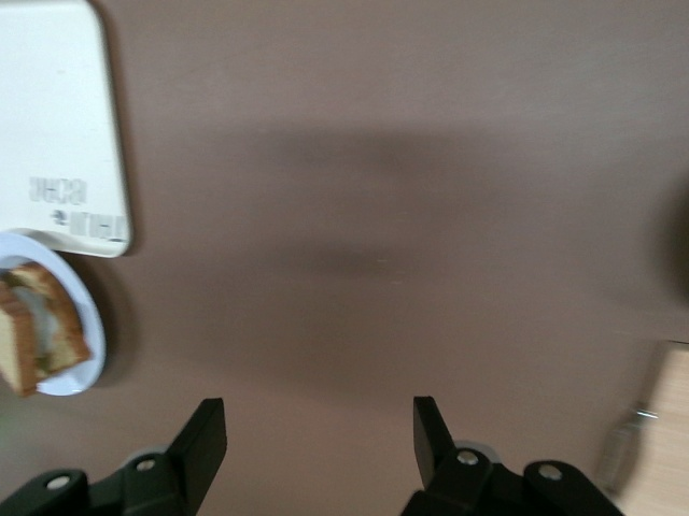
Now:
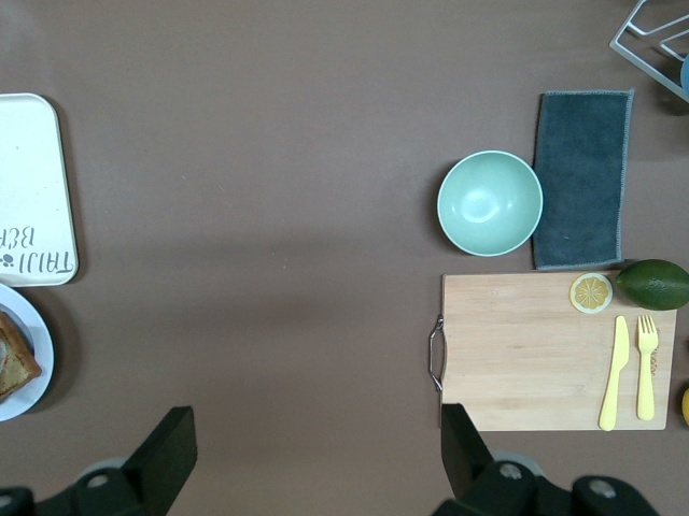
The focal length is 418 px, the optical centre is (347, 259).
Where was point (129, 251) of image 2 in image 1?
[190, 226]
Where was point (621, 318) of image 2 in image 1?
out of view
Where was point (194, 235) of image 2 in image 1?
[273, 218]
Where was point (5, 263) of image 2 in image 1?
[56, 221]
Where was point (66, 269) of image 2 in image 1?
[119, 238]
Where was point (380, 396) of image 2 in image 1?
hidden
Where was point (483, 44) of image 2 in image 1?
out of view
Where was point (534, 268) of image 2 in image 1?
out of view
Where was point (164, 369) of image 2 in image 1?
[226, 379]
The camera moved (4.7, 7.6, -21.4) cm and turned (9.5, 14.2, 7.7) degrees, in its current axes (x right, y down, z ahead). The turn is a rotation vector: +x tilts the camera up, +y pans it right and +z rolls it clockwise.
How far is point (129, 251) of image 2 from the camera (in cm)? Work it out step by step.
Same point in image 1: (190, 226)
Lens distortion: small
Without the rotation = (190, 226) rotated by (-9.5, -14.2, -7.7) degrees = (57, 328)
Shift in y = 328 - 251 = 77 px
Pixels from centre = 328 - 259 = 69 px
Depth = (focal length × move down - pixels from centre × move ahead) / shift = (418 × 7.6 - 69 × (-21.4)) / 77 = (3176.8 - (-1476.6)) / 77 = 4653.4 / 77 = 60.4 cm
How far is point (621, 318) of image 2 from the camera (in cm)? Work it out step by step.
Same point in image 1: out of view, so can't triangulate
Depth by eye ≈ 58.4 cm
